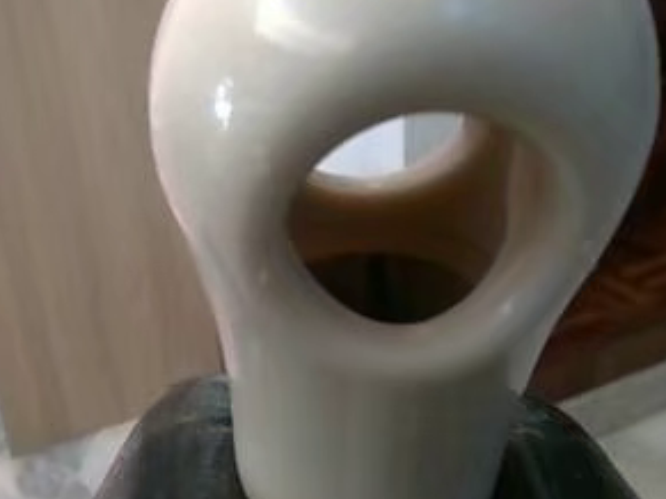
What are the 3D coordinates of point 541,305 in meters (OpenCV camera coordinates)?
(0.014, 0.004, 0.062)

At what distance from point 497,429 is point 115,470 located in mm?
31

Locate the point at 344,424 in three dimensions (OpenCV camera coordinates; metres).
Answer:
(0.001, 0.012, 0.062)

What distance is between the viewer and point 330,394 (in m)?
0.061

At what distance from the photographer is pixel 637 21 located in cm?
6.5

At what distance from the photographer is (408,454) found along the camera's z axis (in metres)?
0.063

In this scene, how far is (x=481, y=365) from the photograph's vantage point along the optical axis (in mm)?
61

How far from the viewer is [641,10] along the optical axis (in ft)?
0.216

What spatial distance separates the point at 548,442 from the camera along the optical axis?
0.077 metres

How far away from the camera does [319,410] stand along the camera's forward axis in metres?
0.061

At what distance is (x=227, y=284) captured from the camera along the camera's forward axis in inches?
2.38

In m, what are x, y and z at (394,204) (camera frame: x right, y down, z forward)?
(0.005, -0.003, 0.070)

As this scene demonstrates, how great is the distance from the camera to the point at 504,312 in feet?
0.201
